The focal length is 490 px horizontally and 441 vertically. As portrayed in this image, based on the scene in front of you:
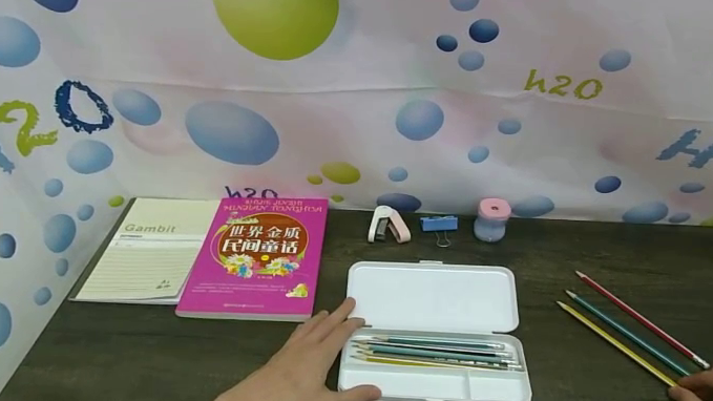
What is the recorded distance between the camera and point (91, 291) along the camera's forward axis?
2.076 feet

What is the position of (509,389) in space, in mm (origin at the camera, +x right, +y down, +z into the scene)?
(163, 223, 523)

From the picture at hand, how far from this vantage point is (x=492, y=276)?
60.3 cm

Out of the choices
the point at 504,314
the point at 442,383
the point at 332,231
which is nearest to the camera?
the point at 442,383

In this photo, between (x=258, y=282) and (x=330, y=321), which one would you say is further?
(x=258, y=282)

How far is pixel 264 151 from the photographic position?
67.2 centimetres

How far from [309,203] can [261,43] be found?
0.954 feet

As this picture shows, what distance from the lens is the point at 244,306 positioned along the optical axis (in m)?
0.60

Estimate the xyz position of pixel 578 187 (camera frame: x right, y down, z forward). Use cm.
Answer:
(30.5, -1.9, 67.7)

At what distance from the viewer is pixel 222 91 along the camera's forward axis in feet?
1.93

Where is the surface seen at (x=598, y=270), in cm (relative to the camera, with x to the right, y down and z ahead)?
(32.5, 10.4, 66.2)

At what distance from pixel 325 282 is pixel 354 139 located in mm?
210

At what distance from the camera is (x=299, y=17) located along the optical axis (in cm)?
50.6

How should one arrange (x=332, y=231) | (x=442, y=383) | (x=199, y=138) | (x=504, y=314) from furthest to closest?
(x=332, y=231) > (x=199, y=138) > (x=504, y=314) > (x=442, y=383)

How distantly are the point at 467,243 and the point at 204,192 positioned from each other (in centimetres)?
40.6

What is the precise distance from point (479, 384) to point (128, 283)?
0.45m

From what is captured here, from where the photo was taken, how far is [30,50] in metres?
0.56

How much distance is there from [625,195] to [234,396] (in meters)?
0.58

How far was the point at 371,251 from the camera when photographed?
2.262ft

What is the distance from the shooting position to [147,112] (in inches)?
24.82

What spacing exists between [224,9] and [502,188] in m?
0.43

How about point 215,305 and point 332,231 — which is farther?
point 332,231
